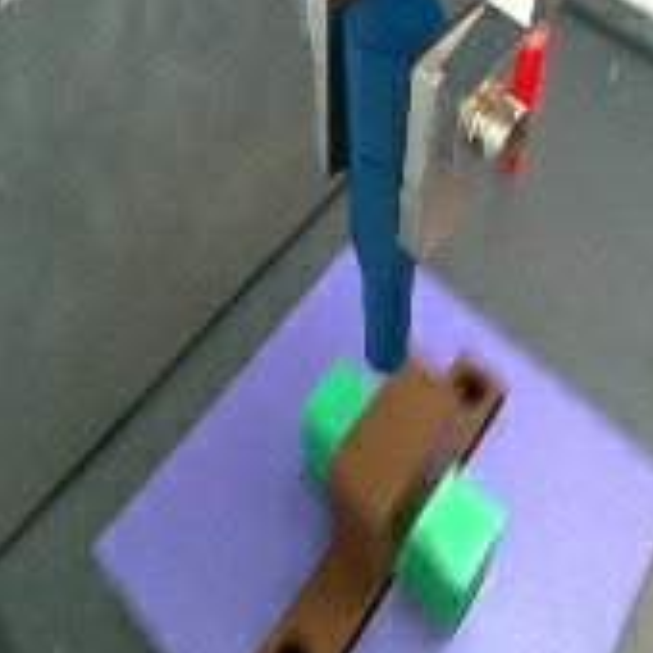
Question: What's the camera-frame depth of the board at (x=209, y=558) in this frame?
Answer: Approx. 32.3 centimeters.

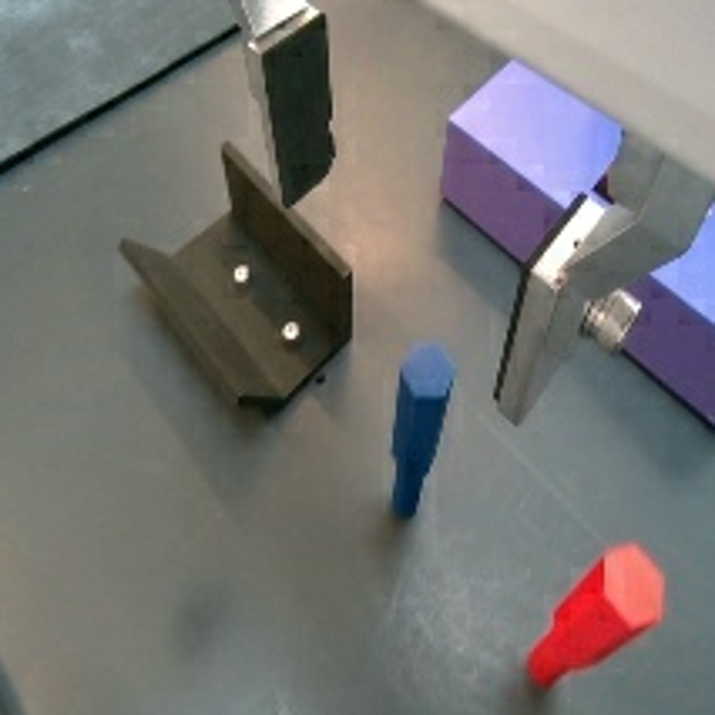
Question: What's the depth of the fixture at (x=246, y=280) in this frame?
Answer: Approx. 35.0 centimeters.

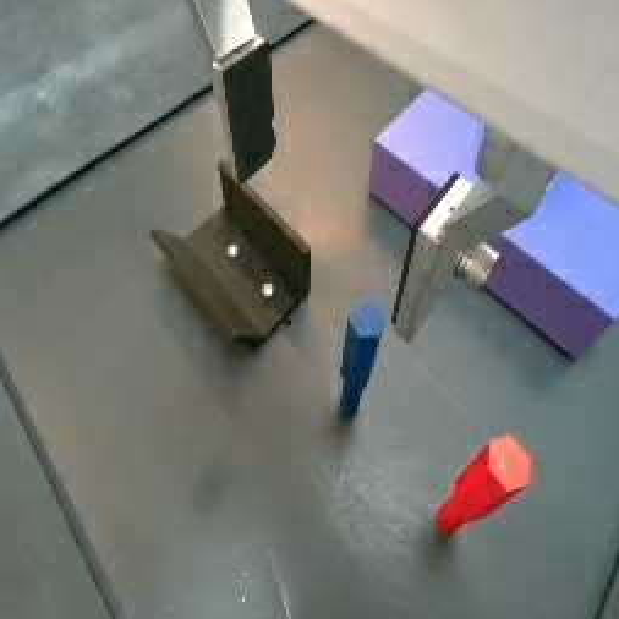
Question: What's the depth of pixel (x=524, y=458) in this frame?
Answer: Approx. 19.6 centimeters.

